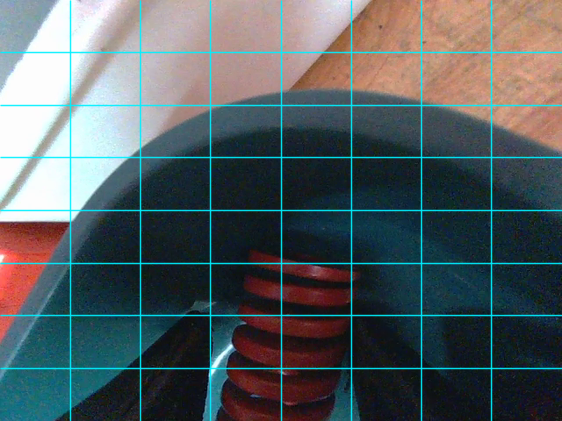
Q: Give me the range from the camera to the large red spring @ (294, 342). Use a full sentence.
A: The camera depth at the large red spring @ (294, 342) is 8.1 cm.
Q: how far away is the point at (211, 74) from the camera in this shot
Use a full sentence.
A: In this image, the depth of the point at (211, 74) is roughly 8.3 cm.
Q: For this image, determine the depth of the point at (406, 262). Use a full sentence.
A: From the viewpoint of this photo, the point at (406, 262) is 8.9 cm away.
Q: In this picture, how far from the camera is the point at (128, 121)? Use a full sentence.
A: The estimated depth of the point at (128, 121) from the camera is 7.8 cm.
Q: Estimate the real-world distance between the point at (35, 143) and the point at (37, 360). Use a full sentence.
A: The point at (37, 360) lies at a distance from the point at (35, 143) of about 4.3 cm.
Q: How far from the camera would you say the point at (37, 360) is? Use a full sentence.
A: The range from the camera to the point at (37, 360) is 6.6 cm.
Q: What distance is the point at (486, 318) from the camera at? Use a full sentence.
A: Along the camera's viewing axis, the point at (486, 318) is 8.1 cm out.
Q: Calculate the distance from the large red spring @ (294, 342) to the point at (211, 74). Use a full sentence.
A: The direct distance between the large red spring @ (294, 342) and the point at (211, 74) works out to 6.8 cm.
